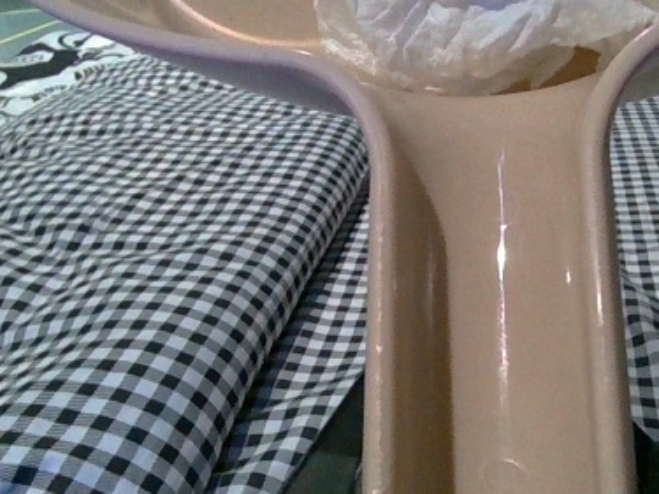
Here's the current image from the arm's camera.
**The checked bedsheet near [113, 319] to the spot at [658, 317], how far in inches?**
Roughly 16.4in in a straight line.

**How much distance separates the camera from the spot at [14, 357] in inches?**
20.2in or so.

**Depth estimate for the checked bedsheet near [113, 319], please. Give it in inches.**
Approximately 19.9in.

